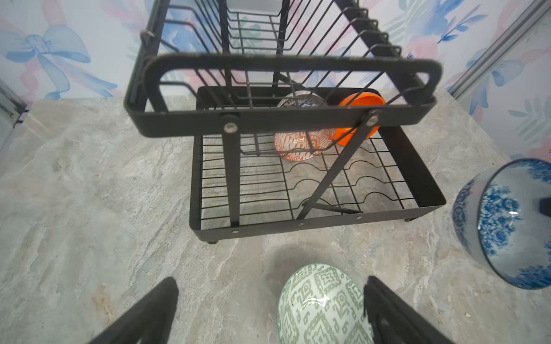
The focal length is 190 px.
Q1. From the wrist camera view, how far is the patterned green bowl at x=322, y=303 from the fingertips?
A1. 23.8 cm

